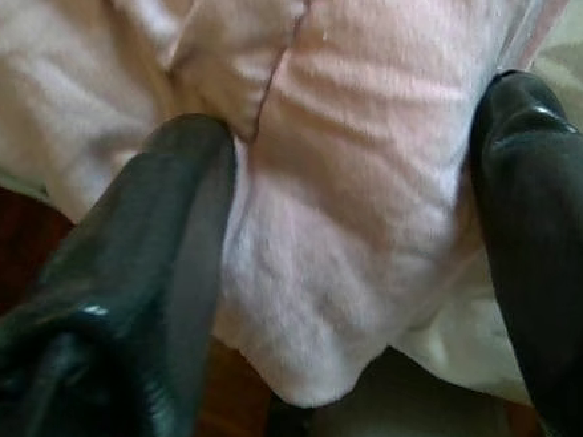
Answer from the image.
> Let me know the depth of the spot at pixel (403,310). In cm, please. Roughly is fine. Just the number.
9
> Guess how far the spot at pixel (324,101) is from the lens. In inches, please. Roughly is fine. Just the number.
3
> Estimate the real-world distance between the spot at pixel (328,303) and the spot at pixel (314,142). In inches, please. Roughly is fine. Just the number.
1
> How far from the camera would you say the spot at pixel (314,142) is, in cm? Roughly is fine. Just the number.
9
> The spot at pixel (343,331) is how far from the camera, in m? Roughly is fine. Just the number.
0.10
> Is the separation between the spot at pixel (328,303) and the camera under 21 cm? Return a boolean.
True
